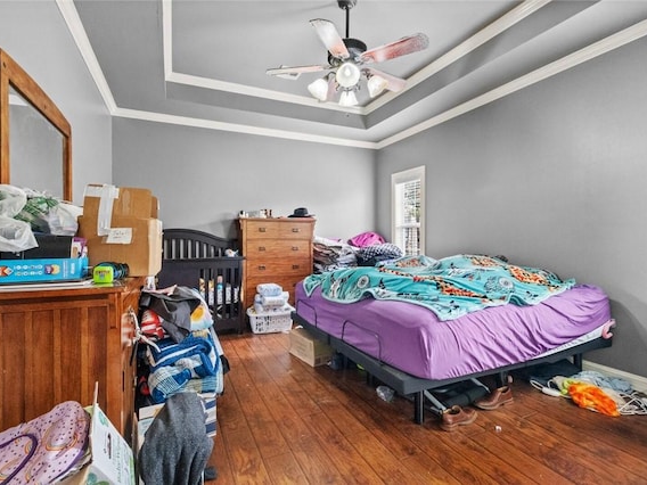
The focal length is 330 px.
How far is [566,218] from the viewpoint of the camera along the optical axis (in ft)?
9.28

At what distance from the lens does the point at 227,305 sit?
388cm

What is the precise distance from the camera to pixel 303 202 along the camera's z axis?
4.80m

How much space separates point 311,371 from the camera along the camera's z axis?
2.71 metres

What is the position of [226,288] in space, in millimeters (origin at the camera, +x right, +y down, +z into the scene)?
(-1120, 530, 3813)

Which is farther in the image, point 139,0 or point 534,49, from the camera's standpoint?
point 534,49

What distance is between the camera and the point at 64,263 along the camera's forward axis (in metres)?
1.13

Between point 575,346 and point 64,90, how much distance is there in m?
3.89

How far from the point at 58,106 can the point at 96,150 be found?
113cm

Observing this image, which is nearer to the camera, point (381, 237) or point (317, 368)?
point (317, 368)

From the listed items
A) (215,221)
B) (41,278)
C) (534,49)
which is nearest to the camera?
(41,278)

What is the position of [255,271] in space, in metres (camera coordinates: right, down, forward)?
(-0.82, 0.35, 4.02)

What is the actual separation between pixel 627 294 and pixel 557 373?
0.77m

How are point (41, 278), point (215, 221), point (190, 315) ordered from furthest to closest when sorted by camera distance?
point (215, 221) > point (190, 315) > point (41, 278)

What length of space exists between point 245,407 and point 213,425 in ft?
1.27

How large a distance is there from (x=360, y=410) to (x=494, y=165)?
2.76 metres

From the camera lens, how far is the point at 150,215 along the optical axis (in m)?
1.75

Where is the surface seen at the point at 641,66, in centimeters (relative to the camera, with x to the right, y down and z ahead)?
(224, -124, 238)

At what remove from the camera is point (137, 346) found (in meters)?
1.70

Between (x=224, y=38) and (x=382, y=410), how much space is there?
10.7 ft

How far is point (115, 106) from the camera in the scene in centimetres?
370

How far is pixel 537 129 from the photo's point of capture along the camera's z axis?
120 inches
